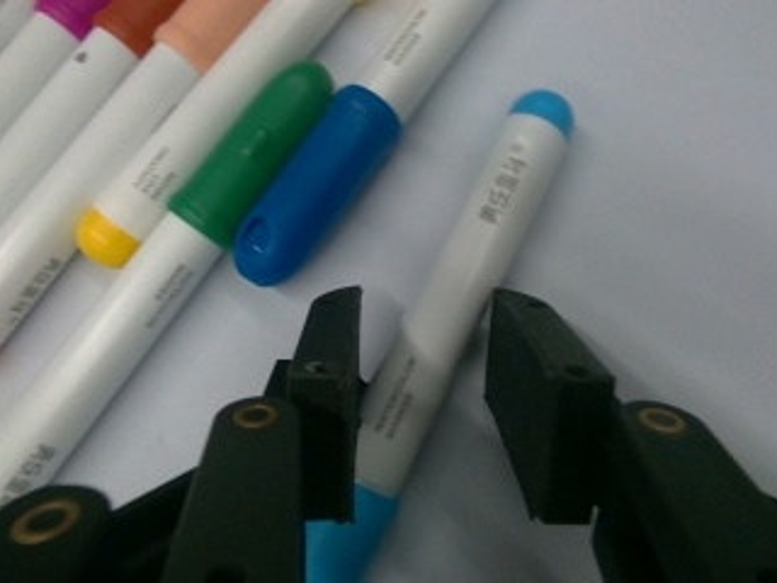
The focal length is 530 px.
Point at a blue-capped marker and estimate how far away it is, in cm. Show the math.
Pixel: (406, 392)
Edges: (401, 323), (461, 351)
Size in the image = sqrt((461 - 401)^2 + (351 - 323)^2) = 66 px
True size: about 1.3 cm
Distance from the camera = focal length * true size / size in the image = 530 * 1.3 / 66 = 10.4 cm
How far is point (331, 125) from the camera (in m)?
0.11
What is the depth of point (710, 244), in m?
0.11
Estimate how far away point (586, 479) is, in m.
0.07
